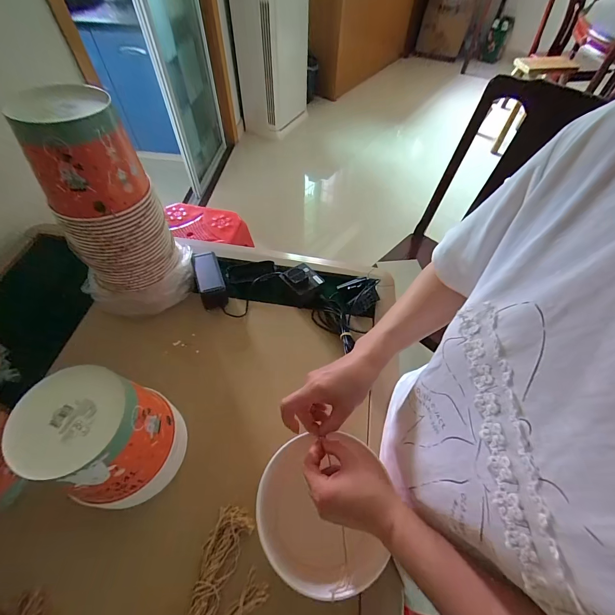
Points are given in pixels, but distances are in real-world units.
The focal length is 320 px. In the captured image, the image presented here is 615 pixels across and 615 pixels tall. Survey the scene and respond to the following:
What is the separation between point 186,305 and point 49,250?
0.924 feet

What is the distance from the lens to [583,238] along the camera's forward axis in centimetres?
21.8

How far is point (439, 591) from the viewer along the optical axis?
28.7 centimetres

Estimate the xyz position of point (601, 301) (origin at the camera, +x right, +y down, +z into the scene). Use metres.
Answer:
(0.182, -0.004, 0.197)

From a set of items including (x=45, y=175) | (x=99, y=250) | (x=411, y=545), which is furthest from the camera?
(x=99, y=250)

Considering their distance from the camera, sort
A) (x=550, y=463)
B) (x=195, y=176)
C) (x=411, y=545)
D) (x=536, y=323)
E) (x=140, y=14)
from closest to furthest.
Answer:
(x=550, y=463) < (x=536, y=323) < (x=411, y=545) < (x=140, y=14) < (x=195, y=176)

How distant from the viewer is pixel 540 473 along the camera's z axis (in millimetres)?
210

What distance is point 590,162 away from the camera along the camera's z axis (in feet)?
0.72

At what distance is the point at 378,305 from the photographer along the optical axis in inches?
26.89

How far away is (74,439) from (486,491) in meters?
0.42

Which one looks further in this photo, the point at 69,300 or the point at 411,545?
the point at 69,300

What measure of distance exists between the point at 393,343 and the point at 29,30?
146.7cm

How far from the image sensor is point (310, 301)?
2.213 feet

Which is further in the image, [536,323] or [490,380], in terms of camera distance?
[490,380]

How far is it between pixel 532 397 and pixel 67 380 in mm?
494

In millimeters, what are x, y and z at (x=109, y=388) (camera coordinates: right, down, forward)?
(-248, 101, 397)

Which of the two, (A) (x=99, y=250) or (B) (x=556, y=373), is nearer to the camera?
(B) (x=556, y=373)

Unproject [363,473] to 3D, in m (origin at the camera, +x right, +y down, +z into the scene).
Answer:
(0.061, 0.181, 0.347)

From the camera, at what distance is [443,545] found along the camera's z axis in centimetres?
30.1

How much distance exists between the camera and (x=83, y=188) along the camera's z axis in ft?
1.52

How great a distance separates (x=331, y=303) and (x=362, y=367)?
305mm

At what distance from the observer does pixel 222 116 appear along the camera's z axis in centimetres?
245.3

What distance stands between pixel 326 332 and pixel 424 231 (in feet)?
3.06
